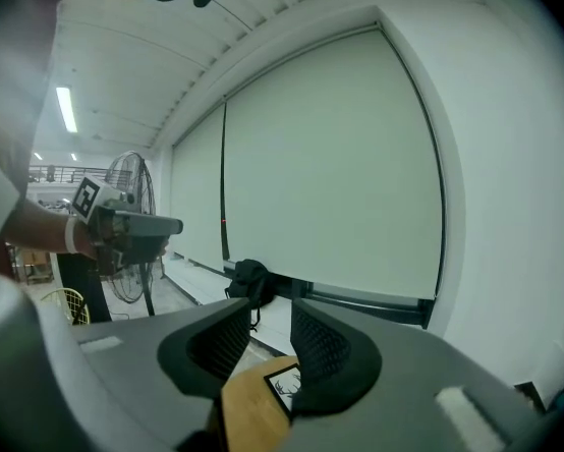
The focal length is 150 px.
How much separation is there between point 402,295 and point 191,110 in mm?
3114

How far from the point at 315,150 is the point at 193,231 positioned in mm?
1917

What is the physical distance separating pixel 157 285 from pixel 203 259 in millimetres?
1337

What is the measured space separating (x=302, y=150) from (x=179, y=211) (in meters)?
2.323

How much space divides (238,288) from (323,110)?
1.510 metres

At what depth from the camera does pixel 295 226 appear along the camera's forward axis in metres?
1.113

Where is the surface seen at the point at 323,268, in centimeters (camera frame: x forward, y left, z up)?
(100.6, -27.9, -28.4)

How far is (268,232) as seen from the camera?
4.111 feet

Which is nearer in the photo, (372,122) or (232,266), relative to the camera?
(372,122)

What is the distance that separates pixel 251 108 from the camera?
4.343 feet

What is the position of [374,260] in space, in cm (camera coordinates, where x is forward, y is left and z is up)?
(83.9, -54.8, -20.3)

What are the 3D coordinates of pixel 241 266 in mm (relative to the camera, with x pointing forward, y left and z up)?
(1222, 331, -336)

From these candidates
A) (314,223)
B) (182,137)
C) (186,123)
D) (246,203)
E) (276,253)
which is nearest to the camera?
(314,223)

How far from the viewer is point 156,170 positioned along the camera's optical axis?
2.698m

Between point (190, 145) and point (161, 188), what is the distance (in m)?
1.150

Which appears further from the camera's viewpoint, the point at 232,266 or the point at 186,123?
the point at 186,123

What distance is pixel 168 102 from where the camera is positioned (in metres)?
1.698

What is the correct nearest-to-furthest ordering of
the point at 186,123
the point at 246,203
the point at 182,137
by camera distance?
the point at 246,203 → the point at 186,123 → the point at 182,137

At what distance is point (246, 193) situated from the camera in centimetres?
137.4

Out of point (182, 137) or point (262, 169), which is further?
point (182, 137)

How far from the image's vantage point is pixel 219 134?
5.320 feet

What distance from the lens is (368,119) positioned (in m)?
0.804

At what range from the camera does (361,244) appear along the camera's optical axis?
87.5 cm
